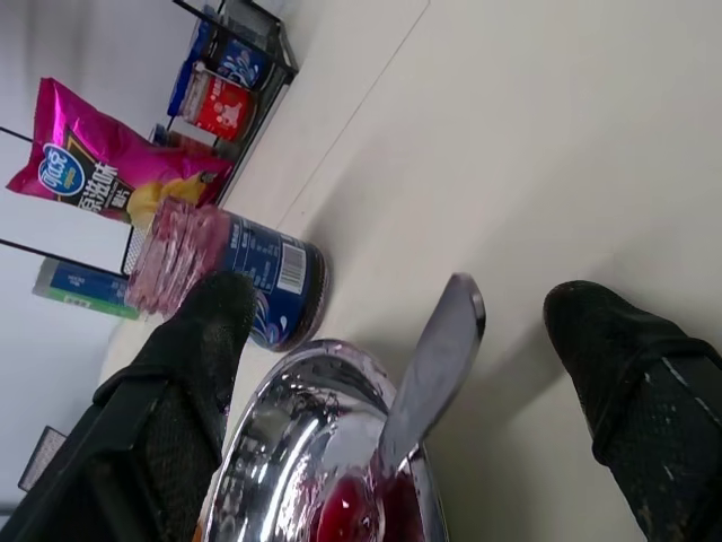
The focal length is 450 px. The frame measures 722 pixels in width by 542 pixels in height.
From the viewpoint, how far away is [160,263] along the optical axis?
0.18 m

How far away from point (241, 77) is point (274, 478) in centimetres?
40.0

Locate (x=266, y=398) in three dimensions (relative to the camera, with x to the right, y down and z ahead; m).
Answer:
(-0.038, 0.053, 0.187)

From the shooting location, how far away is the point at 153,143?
1.524 feet

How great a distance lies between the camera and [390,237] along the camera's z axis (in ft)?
0.61

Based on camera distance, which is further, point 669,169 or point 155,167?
point 155,167

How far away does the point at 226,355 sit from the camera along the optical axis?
0.267 feet

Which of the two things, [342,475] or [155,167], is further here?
[155,167]

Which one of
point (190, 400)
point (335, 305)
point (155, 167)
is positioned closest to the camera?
point (190, 400)

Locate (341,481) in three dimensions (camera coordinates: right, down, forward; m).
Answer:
(-0.006, 0.070, 0.150)

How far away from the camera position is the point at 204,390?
71mm

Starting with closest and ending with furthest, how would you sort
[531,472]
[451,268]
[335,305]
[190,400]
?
[190,400], [531,472], [451,268], [335,305]

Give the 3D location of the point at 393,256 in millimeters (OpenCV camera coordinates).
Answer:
(14, -6, 181)

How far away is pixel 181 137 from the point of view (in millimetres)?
525

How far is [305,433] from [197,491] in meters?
0.12

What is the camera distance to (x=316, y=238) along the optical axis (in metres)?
0.24

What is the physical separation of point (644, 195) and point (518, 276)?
1.41 inches

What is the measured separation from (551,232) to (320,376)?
94 mm

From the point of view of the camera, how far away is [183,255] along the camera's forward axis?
0.599ft

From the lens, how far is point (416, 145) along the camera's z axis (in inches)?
7.60

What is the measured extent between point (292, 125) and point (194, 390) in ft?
1.05

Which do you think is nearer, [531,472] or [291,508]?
[531,472]

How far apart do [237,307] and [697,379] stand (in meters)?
0.08
